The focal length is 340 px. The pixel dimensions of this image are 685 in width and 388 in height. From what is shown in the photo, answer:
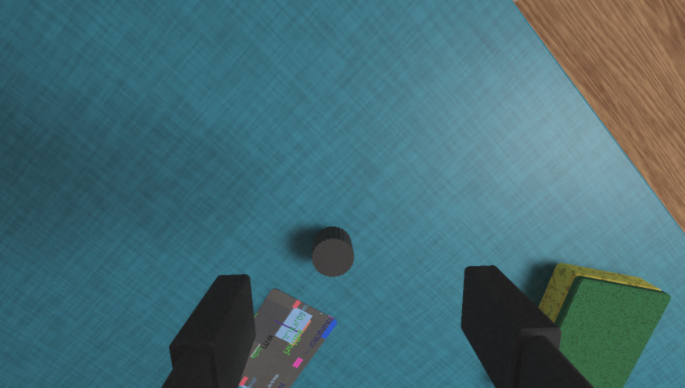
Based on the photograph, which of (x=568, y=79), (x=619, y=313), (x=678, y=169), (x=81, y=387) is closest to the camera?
(x=568, y=79)

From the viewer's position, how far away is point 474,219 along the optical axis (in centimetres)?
23.2

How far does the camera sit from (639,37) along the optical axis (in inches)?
38.94

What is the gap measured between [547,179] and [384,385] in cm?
19.4

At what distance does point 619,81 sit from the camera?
1.021 metres

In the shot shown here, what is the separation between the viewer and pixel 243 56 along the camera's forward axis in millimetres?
195

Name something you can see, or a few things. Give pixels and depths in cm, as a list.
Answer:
- sponge [603,320]: 23.0 cm
- card [283,341]: 24.9 cm
- cap [332,251]: 21.0 cm

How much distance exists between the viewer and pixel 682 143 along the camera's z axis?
42.77 inches

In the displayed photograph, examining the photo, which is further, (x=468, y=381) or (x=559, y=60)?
(x=559, y=60)

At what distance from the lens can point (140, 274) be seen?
22.9 cm

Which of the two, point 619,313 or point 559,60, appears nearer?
point 619,313

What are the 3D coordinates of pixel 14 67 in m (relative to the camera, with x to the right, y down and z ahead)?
(-0.183, -0.071, 0.190)

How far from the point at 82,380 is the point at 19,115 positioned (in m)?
0.189

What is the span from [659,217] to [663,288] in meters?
0.059

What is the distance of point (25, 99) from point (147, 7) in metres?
0.089

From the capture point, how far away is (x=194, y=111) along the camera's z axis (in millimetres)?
202

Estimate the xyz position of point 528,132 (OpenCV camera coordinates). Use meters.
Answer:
(0.118, -0.039, 0.217)

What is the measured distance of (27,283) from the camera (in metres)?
0.226
